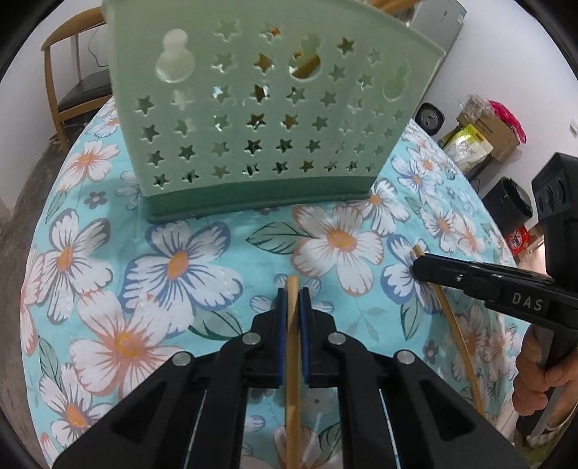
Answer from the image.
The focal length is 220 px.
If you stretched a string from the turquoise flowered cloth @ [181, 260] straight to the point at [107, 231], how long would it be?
Approximately 58 mm.
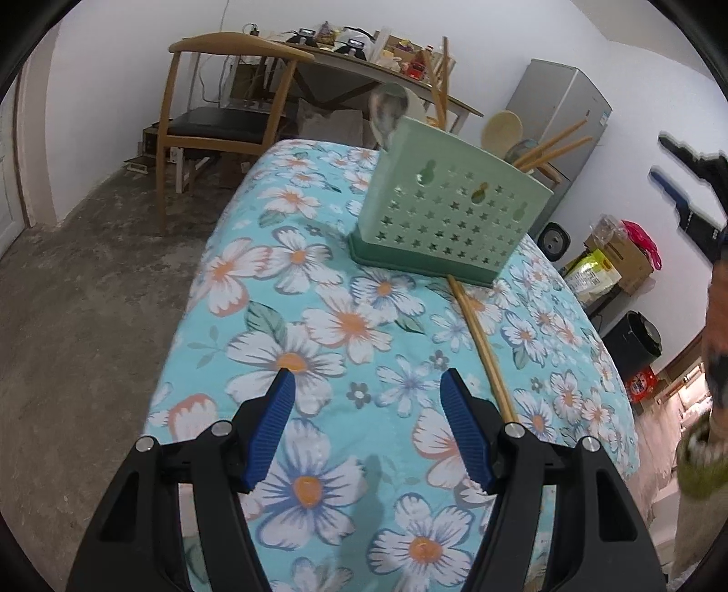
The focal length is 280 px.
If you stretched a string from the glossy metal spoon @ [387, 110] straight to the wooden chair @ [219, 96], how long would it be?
Approximately 1705 mm.
